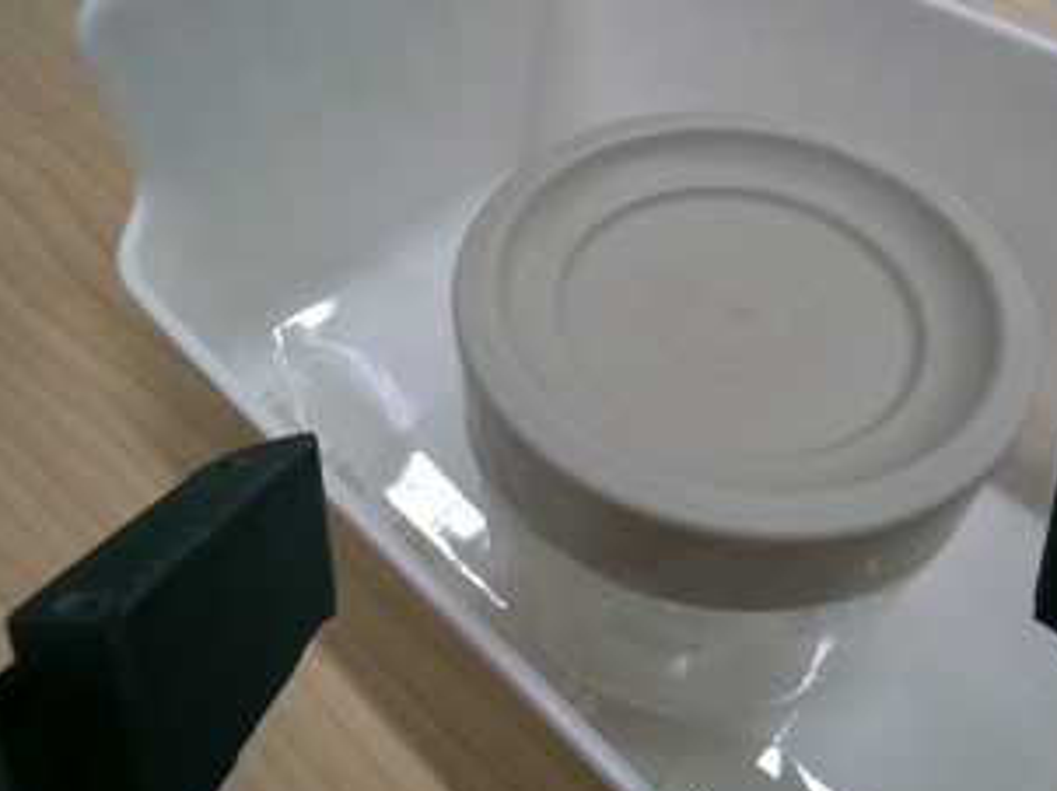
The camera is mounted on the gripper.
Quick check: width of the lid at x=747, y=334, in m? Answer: 0.075 meters.
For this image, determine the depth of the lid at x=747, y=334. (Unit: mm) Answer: 106 millimeters.
